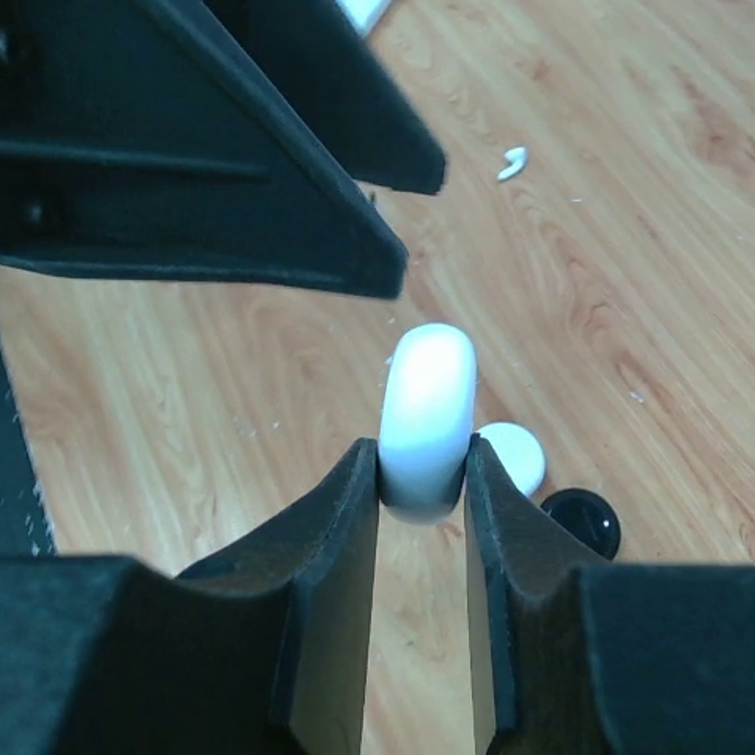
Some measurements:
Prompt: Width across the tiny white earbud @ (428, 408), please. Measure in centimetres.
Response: 2 centimeters

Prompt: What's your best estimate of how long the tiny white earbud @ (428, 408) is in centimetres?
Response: 5 centimeters

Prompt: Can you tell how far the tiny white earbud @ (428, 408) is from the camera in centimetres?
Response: 13 centimeters

